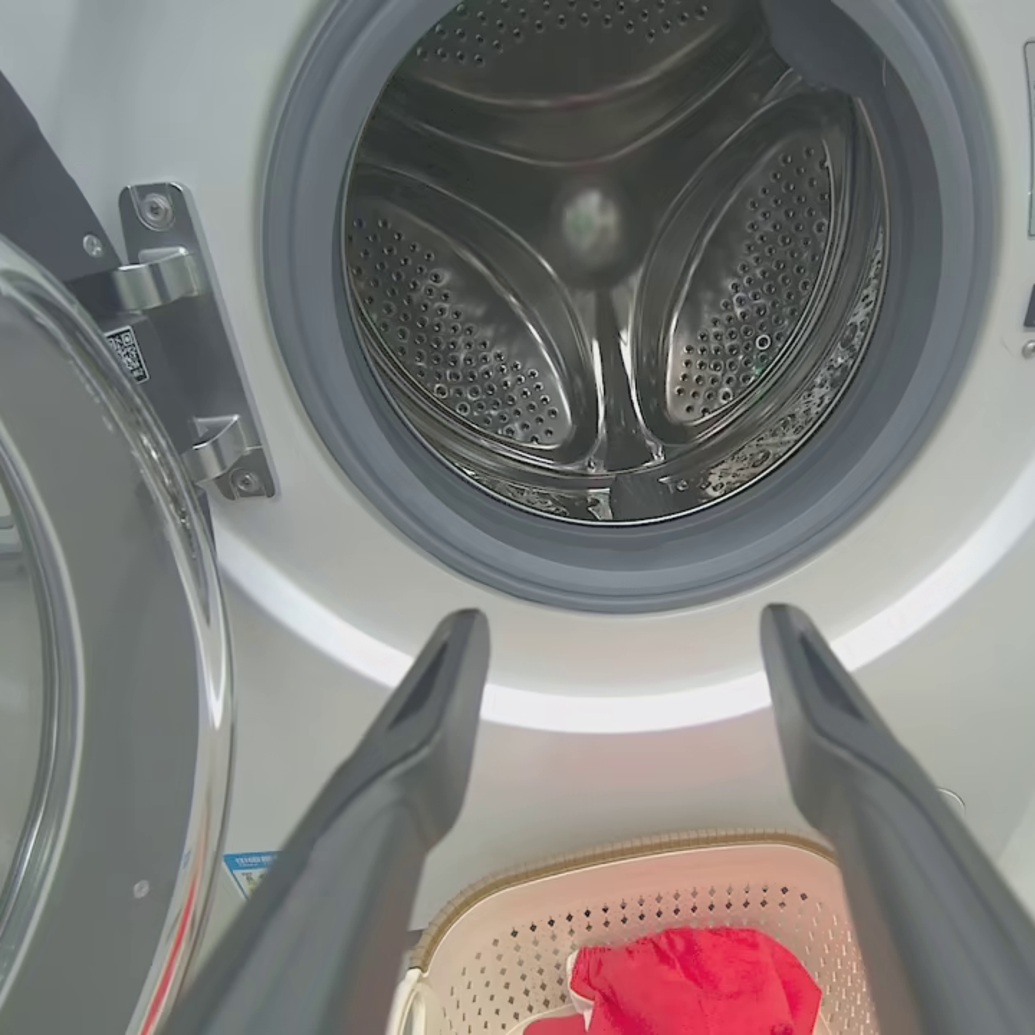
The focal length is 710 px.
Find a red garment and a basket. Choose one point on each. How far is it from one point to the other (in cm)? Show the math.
Red garment: at (692, 982), depth ≈ 38.2 cm
Basket: at (749, 879), depth ≈ 44.0 cm
Offset in the image plane ≈ 5.0 cm
Depth offset = 44.0 - 38.2 = 5.8 cm
Total distance = √(offset in the image plane² + depth offset²) = √(5.0² + 5.8²) = 7.7 cm
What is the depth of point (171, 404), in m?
0.274
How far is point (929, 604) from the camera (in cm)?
39.5
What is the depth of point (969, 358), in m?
0.340
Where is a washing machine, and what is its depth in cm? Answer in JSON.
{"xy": [296, 325], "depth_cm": 30.3}
